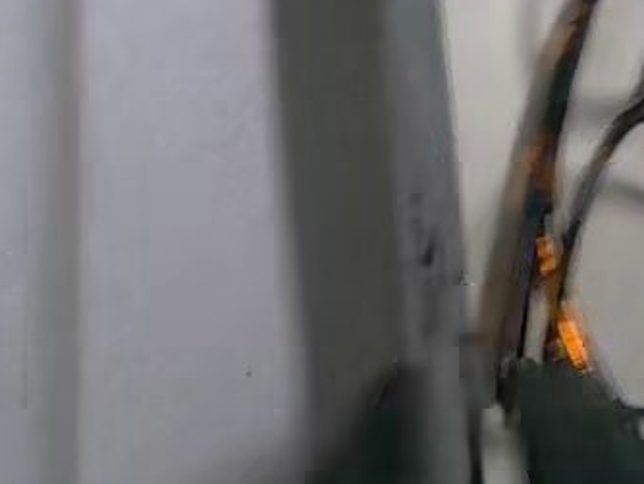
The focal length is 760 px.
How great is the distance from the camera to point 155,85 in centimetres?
14.9

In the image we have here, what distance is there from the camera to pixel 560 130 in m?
0.15

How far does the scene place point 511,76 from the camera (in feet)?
0.50

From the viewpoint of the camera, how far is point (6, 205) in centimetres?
14.4

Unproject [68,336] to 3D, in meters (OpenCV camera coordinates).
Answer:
(-0.044, 0.017, 0.136)

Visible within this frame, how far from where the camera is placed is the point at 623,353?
13.6cm

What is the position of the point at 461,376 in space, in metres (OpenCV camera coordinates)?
(0.018, 0.018, 0.097)

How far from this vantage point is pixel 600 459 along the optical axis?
0.228 feet

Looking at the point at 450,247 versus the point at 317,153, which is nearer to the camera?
the point at 450,247

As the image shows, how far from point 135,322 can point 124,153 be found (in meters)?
0.03

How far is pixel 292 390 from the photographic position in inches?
5.08

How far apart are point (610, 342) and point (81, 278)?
9.6 cm

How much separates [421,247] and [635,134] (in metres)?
0.07

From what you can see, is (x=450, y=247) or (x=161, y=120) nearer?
(x=450, y=247)

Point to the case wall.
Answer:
[417,143]

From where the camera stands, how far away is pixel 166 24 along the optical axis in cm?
15.3
